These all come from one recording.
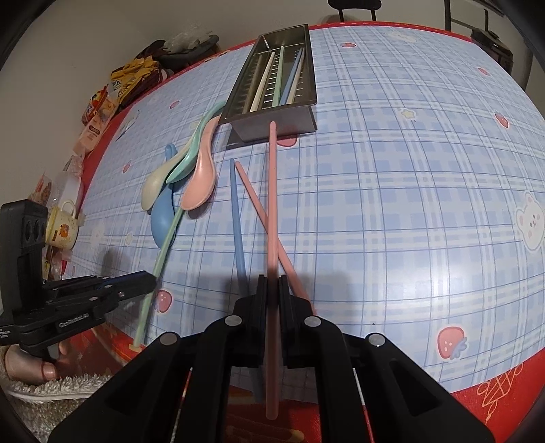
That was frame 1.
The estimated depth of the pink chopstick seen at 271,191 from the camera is 16 cm.
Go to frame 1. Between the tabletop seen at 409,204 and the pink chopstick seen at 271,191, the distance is 11 cm.
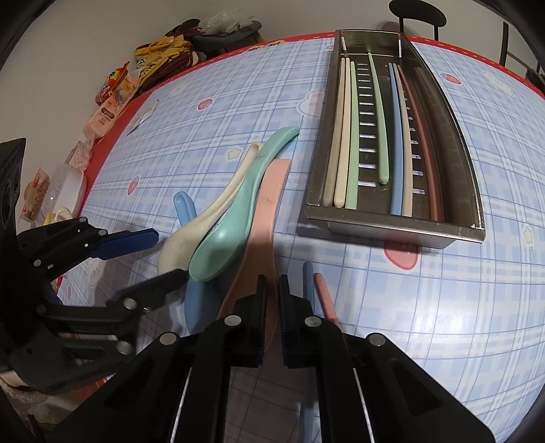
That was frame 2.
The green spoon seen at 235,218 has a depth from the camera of 15 cm.
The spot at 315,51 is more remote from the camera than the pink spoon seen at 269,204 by 10 cm.
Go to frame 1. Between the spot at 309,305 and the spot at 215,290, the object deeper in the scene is the spot at 215,290.
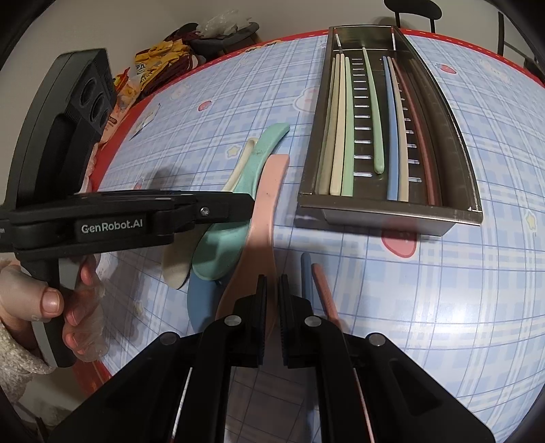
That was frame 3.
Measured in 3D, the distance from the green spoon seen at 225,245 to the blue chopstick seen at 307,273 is 6 cm.
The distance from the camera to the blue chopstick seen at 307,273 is 13 cm.
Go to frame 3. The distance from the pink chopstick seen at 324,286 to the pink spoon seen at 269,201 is 7 cm.
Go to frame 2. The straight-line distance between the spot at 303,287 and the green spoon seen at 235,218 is 7 cm.
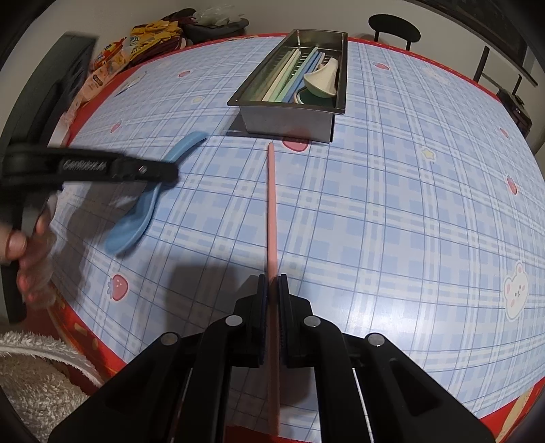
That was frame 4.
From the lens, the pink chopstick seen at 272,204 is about 16 cm away.
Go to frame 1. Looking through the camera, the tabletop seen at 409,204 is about 14 cm away.
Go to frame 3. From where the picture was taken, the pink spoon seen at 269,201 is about 14 cm away.
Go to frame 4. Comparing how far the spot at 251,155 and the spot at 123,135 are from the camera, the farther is the spot at 123,135.
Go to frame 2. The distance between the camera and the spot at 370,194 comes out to 13 cm.
